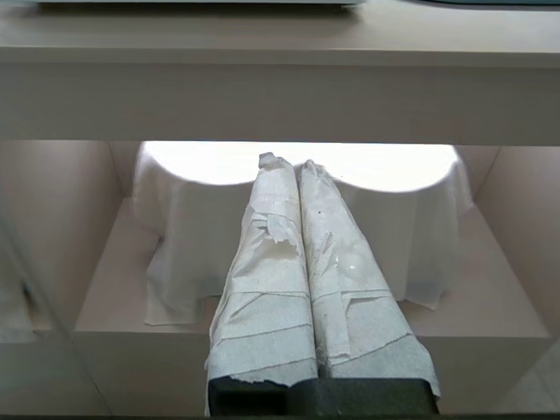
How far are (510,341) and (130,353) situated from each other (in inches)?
26.76

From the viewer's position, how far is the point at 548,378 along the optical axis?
43.81 inches

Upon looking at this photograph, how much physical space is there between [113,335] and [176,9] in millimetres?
544

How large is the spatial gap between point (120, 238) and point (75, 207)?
16.7cm

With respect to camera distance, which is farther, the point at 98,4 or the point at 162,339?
the point at 162,339

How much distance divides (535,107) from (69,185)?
2.164 feet

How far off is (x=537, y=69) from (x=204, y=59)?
1.011ft

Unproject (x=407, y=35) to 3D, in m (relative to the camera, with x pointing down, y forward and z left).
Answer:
(-0.166, 0.399, -0.121)

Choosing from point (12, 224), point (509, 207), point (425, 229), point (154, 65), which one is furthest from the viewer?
point (509, 207)

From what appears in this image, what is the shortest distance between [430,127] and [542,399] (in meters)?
0.986

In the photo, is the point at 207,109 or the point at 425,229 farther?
the point at 425,229

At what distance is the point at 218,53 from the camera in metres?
0.367

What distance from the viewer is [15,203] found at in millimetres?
534

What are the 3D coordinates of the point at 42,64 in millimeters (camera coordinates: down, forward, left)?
(-135, 372, 219)

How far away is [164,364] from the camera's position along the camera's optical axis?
783mm

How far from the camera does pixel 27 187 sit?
558mm

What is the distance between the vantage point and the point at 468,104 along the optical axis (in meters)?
0.419

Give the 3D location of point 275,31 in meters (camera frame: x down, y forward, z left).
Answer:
(-0.171, 0.397, 0.004)

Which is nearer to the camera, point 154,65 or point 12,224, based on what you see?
point 154,65

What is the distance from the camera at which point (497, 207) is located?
0.895 m

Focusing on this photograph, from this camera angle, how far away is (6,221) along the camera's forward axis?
52.1 cm

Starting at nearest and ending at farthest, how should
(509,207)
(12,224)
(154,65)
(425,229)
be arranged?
(154,65)
(12,224)
(425,229)
(509,207)

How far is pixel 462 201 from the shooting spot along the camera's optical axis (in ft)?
2.415
